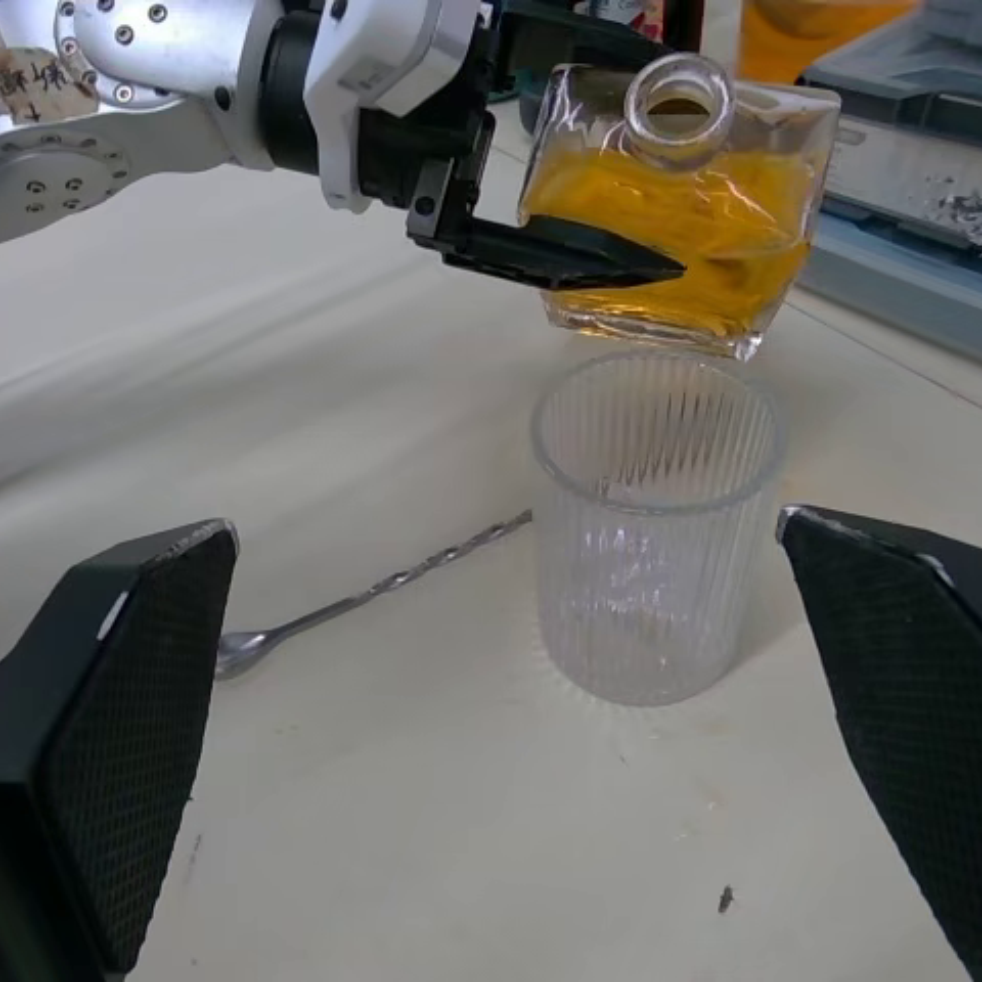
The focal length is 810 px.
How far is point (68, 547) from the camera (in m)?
0.333
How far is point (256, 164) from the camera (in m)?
0.273
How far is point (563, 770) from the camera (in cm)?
24.7
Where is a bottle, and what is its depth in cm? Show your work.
Pixel: (700, 164)
Endpoints: (529, 169), (813, 232)
Apparent size = sqrt((813 - 529)^2 + (232 - 169)^2) = 291 px
Physical size ≈ 9.1 cm
Depth = focal length * physical size / apparent size = 810 * 9.1 / 291 = 25.3 cm
